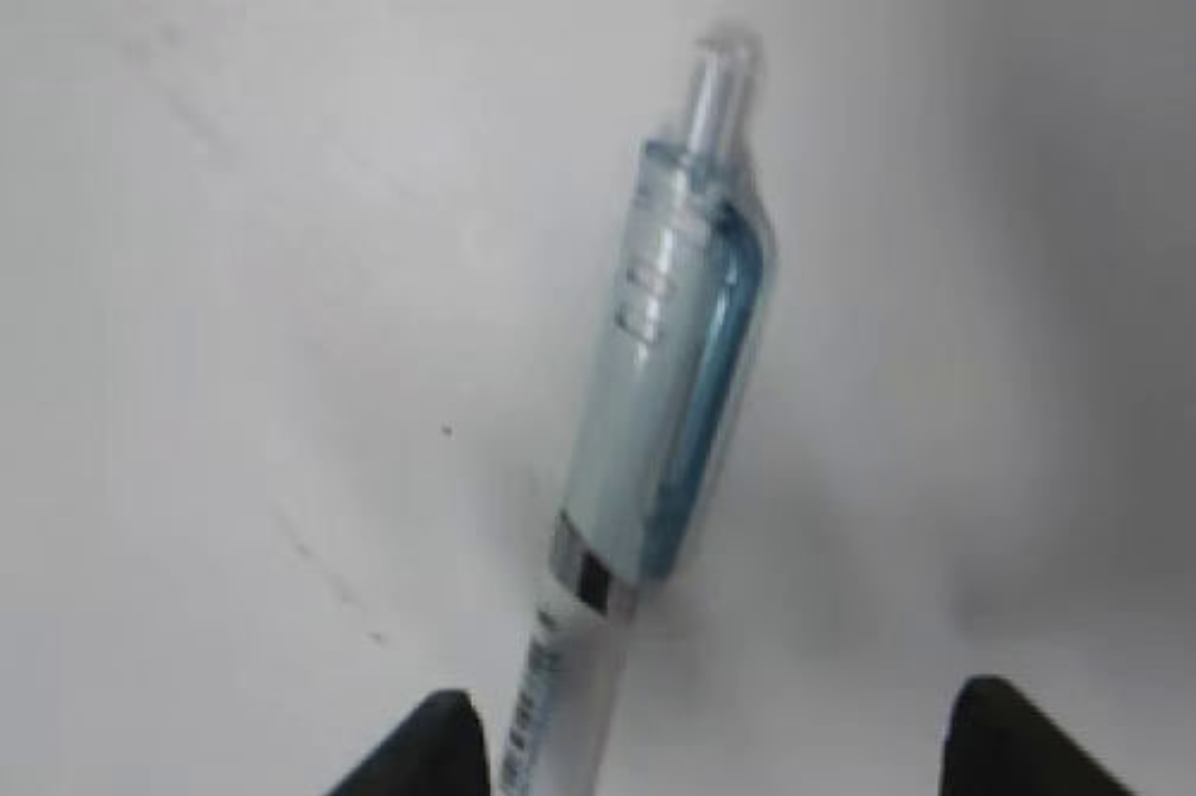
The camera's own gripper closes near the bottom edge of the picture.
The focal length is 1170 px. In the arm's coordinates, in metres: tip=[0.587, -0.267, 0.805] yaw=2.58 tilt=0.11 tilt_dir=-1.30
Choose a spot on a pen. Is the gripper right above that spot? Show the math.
Pen: at (685, 311)
Spot straight below the gripper: (730, 665)
Offset right in the picture ~ -0.005 m
Offset up in the picture ~ 0.045 m
Picture right, in the arm's axes = (cos(yaw), sin(yaw)) = (cos(2.58), sin(2.58)) = (-0.846, 0.533)
Picture up, in the arm's axes = (-sin(yaw), cos(yaw)) = (-0.533, -0.846)
Move = offset right * picture right + offset up * picture up = -0.005 * (-0.846, 0.533) + 0.045 * (-0.533, -0.846) = (-0.020, -0.041) m
New position = tip + move = (0.587, -0.267) + (-0.020, -0.041) = (0.567, -0.308) m
Distance to move = sqrt((-0.020)**2 + (-0.041)**2) = 0.046 m
Lined up (within 0.02 m)? 0.046 >= 0.02, so no
